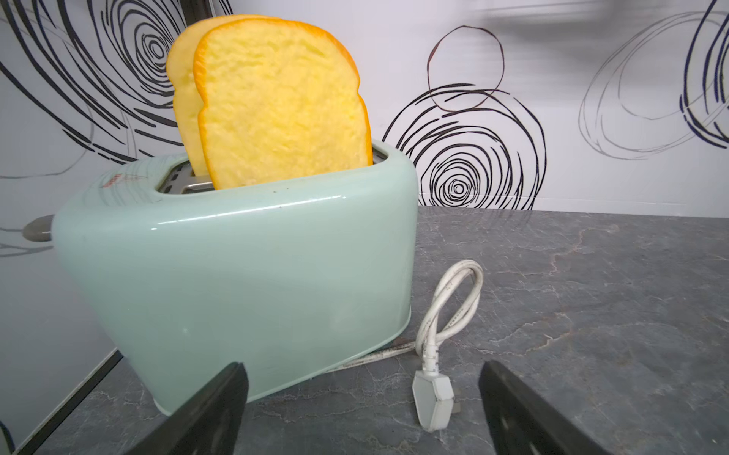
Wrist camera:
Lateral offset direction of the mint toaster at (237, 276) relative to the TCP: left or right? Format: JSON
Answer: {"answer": "left"}
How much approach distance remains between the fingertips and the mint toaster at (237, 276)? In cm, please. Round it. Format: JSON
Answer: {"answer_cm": 5}
